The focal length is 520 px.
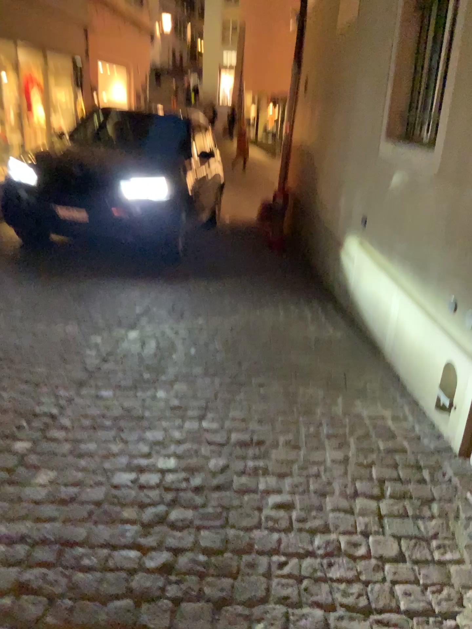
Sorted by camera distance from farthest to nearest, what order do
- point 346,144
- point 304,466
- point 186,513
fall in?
point 346,144 > point 304,466 > point 186,513

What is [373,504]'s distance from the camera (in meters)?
1.94

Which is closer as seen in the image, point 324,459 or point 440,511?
point 440,511

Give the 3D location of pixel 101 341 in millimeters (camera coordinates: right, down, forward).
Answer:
(-924, 234, 3570)

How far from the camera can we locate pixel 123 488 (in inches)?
80.5

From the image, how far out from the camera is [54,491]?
204 centimetres

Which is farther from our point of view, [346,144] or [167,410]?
[346,144]

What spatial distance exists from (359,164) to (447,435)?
264 cm

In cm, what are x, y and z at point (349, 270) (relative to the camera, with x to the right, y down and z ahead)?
(95, -31, 430)

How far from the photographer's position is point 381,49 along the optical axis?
12.9 ft

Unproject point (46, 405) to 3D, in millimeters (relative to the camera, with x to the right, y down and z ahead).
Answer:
(-982, 510, 2705)

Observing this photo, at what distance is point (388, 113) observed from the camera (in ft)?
12.3

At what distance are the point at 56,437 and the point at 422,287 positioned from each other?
1988mm

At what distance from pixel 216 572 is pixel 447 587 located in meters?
0.71

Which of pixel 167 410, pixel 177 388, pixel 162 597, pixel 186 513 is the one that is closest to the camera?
pixel 162 597

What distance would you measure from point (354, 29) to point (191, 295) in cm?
274

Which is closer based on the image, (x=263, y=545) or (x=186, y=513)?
(x=263, y=545)

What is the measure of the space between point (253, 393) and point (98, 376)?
93cm

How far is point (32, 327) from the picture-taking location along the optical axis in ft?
12.3

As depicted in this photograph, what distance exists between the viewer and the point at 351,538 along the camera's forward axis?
5.82 feet

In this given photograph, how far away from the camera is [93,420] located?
2.58m

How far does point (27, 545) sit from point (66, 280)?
3532 millimetres

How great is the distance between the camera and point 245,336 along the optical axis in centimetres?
373
